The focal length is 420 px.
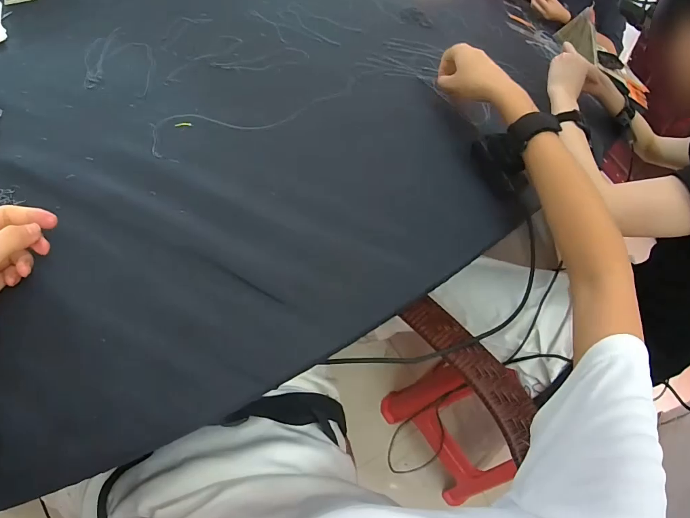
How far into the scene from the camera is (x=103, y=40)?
43.1 centimetres

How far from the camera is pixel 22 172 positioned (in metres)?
0.28

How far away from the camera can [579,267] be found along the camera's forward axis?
31.3cm

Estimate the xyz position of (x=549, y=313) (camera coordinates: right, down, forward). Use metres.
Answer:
(0.335, 0.084, 0.606)

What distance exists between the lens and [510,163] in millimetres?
390

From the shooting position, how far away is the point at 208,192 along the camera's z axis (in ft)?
1.05

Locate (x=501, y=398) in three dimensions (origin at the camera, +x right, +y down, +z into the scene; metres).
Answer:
(0.152, 0.125, 0.354)

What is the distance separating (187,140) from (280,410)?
0.945 ft

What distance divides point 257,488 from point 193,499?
5.7 centimetres

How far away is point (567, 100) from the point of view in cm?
53.6

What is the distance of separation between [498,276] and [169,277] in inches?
22.45

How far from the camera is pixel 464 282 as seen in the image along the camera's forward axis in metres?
0.70

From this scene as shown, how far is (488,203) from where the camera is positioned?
0.40 m

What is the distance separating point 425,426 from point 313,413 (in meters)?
0.57

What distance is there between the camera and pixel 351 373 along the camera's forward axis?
1.07 meters

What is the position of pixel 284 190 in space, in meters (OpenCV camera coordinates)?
(-0.050, -0.058, 0.343)
